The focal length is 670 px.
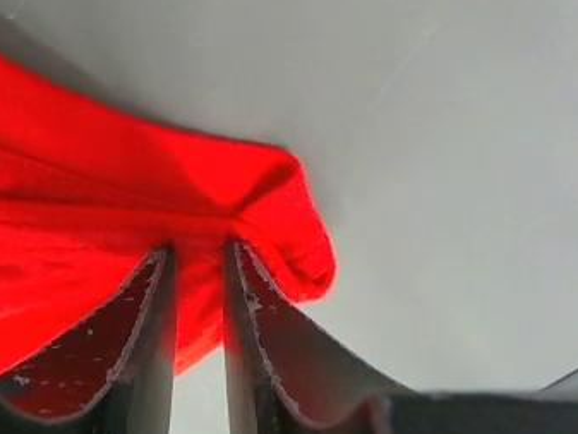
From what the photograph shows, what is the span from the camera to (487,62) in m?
0.141

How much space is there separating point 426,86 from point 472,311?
0.078 metres

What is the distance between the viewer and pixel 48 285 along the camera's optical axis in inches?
5.46

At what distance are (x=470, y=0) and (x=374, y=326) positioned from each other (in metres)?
0.091

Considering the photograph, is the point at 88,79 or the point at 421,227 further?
the point at 421,227

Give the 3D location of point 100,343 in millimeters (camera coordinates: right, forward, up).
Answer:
(-25, 89, -17)

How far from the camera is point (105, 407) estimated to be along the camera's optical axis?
2.46 inches

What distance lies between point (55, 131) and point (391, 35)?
6.6 cm

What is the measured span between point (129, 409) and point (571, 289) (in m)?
0.166

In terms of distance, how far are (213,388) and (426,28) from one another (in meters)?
0.108

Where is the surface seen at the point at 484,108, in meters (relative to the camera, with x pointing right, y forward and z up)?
(0.042, 0.148, 0.024)

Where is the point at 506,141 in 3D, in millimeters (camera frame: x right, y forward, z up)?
(49, 156, 17)

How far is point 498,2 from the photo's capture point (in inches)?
5.21

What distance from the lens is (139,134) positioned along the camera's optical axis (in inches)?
4.93

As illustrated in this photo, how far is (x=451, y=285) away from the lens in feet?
0.604

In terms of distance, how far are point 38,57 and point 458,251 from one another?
11.3cm

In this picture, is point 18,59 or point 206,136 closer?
point 18,59

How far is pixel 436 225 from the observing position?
16.8 cm

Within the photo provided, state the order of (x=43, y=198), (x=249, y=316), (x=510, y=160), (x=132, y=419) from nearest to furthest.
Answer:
1. (x=132, y=419)
2. (x=249, y=316)
3. (x=43, y=198)
4. (x=510, y=160)

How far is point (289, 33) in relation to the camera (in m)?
0.123

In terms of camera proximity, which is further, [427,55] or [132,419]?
[427,55]

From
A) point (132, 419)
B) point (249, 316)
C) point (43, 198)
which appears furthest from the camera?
point (43, 198)

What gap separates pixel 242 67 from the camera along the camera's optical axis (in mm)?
124
